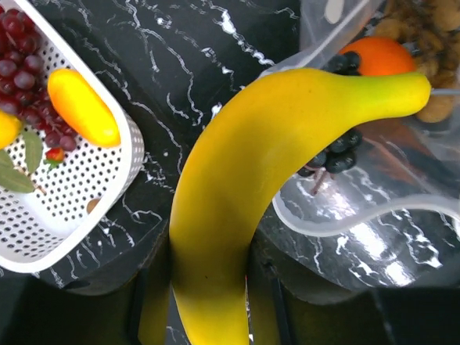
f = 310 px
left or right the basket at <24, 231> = left
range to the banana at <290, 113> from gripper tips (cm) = 7.2
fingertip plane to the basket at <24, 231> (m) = 0.132
